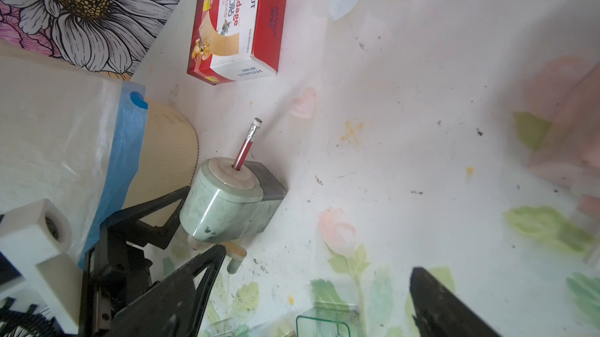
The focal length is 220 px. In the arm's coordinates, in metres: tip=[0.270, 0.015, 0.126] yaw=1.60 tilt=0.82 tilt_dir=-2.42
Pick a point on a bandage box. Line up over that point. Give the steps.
Bandage box: at (237, 35)
Going straight down, the gripper lands at: (380, 230)
Gap right in the picture ≈ -0.145 m
Gap up in the picture ≈ 0.197 m
Picture right, in the arm's axes = (cos(yaw), sin(yaw)) = (cos(1.60), sin(1.60)) = (-0.029, 1.000)
Picture up, in the arm's axes = (-sin(yaw), cos(yaw)) = (-1.000, -0.029)
Move = gap right × picture right + gap up × picture up = -0.145 × (-0.029, 1.000) + 0.197 × (-1.000, -0.029) = (-0.193, -0.151) m
Target = tip + move = (0.270, 0.015) + (-0.193, -0.151) = (0.077, -0.136) m
Distance to move = √((-0.193)² + (-0.151)²) = 0.245 m
Lined up before moving (within 0.02 m)? 0.245 ≥ 0.02, so no
